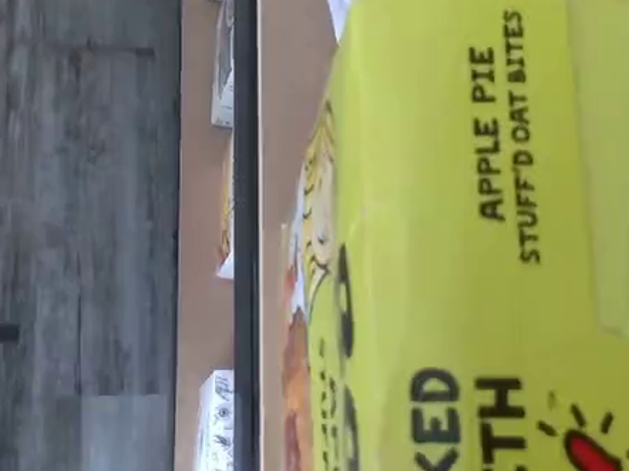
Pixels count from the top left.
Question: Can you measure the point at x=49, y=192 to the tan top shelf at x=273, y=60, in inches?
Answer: approximately 30.1 in

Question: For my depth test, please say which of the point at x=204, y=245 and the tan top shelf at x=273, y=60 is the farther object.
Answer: the point at x=204, y=245

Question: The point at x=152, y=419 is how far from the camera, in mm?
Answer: approximately 963 mm

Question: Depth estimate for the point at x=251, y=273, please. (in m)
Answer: approximately 0.299 m

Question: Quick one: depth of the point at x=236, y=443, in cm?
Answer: approximately 31.4 cm

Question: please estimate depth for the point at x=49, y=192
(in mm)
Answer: approximately 1004 mm

